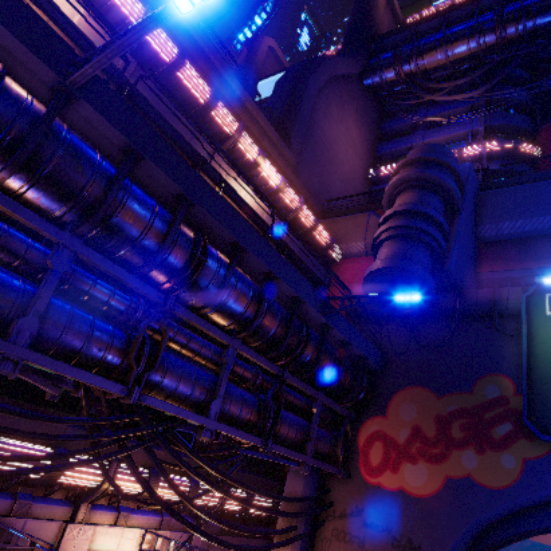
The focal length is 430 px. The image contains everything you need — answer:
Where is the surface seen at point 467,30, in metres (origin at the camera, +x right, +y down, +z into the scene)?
(14.97, -18.97, 33.24)

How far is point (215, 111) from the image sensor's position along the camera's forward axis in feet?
57.6

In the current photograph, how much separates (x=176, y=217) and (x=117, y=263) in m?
1.62

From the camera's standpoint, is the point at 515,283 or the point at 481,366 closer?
the point at 481,366

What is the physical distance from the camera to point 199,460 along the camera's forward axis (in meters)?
11.4

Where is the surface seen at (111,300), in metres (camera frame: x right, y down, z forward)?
(-3.71, 0.61, 10.06)

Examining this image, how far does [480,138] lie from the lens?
33200 millimetres

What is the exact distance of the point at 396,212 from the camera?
17.1m

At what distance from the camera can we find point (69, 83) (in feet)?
25.6

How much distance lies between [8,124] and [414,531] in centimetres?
1609

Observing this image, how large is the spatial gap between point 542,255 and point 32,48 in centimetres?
1968

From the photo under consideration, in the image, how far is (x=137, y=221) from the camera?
29.8 feet

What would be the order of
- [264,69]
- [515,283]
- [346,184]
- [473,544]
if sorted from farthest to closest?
[264,69], [346,184], [515,283], [473,544]

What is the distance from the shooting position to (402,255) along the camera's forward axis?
15527 mm

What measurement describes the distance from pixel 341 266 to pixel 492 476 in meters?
13.8

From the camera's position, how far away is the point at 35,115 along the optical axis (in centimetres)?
765

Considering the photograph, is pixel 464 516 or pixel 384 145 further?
pixel 384 145

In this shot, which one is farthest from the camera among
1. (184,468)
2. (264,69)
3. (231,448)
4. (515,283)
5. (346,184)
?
(264,69)

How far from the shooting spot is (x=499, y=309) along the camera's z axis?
53.2 feet

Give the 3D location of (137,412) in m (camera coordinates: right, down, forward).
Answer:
(-3.11, 3.14, 9.86)

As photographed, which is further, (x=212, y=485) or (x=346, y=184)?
(x=346, y=184)

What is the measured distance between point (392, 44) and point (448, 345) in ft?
103

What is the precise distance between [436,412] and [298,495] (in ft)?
19.8
